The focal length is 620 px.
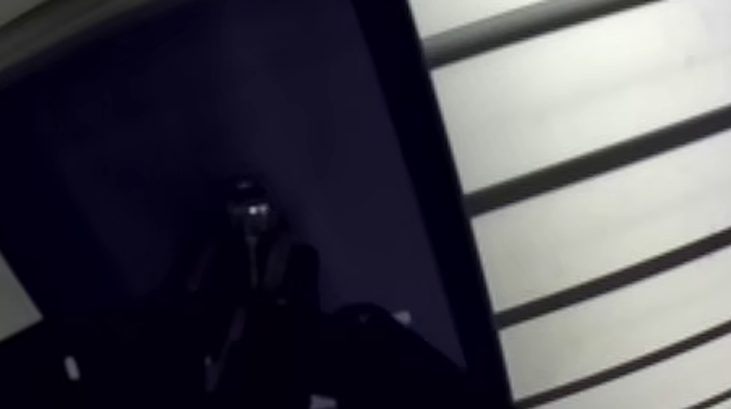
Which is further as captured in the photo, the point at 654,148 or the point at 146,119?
the point at 654,148

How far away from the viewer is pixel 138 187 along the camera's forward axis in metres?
0.173

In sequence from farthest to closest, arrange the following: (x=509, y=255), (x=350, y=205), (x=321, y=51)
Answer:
(x=509, y=255), (x=350, y=205), (x=321, y=51)

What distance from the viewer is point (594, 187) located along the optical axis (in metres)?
0.188

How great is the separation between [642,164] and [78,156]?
17.4 centimetres

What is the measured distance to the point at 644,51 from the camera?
166 millimetres

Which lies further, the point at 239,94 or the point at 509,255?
the point at 509,255

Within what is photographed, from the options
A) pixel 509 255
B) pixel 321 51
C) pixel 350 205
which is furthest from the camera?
pixel 509 255

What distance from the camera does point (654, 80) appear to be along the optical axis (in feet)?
0.558

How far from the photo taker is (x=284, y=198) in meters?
0.177

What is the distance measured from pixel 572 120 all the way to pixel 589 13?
0.106 ft

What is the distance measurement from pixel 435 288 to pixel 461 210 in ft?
0.148

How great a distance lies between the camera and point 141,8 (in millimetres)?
142

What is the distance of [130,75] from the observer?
0.156m

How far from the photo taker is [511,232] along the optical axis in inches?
7.68

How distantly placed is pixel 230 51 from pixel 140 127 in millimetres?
35

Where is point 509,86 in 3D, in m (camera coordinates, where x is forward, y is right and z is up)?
(0.170, 0.041, 0.033)

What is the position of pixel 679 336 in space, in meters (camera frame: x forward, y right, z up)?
(0.225, 0.127, -0.054)

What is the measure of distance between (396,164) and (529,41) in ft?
0.167

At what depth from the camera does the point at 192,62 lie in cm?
15.6

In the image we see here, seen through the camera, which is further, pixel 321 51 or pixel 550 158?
pixel 550 158

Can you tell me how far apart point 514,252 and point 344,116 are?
7.5cm

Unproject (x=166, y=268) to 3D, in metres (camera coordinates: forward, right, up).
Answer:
(0.188, -0.062, -0.020)
